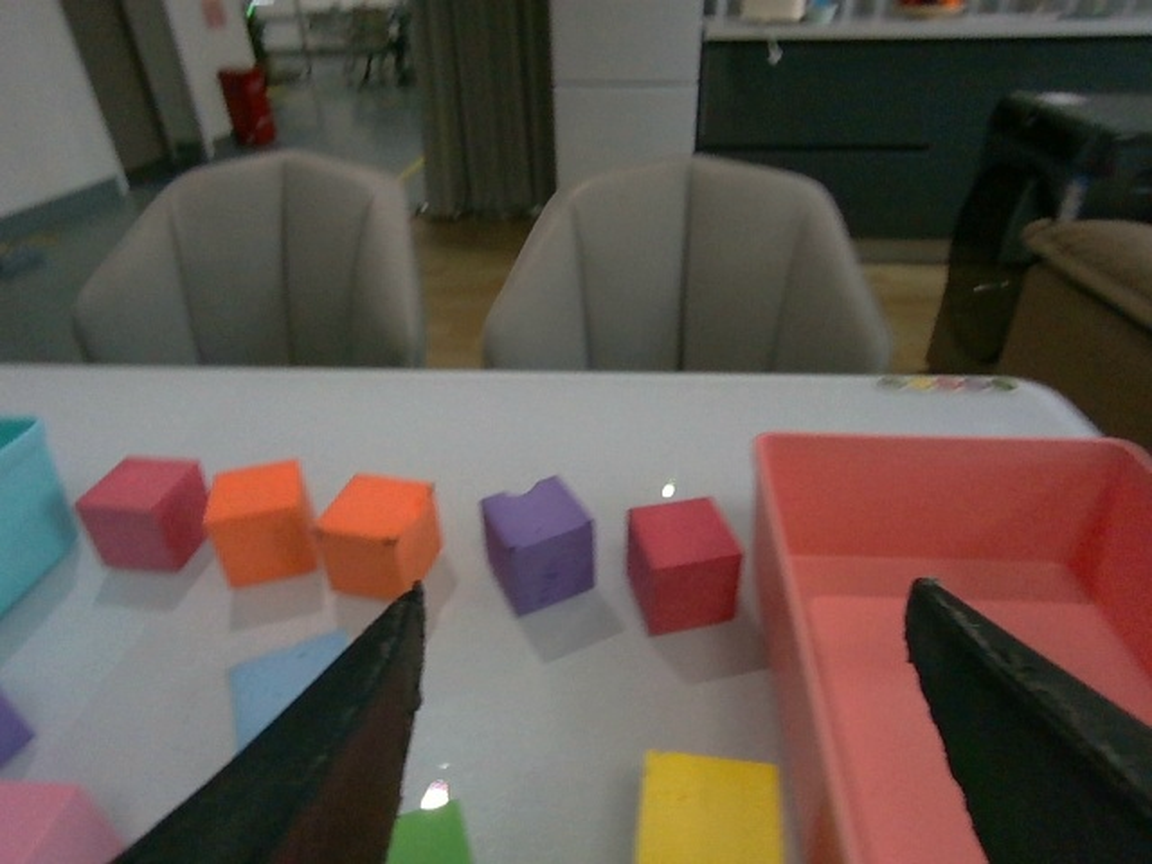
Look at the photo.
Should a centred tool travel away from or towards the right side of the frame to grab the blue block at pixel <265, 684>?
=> Away from.
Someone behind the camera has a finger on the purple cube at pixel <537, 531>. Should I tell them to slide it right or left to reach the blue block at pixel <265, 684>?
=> Left.
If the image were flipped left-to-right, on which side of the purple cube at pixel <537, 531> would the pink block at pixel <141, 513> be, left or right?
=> Right.
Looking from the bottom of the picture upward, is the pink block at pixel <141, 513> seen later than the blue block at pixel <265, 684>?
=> Yes.
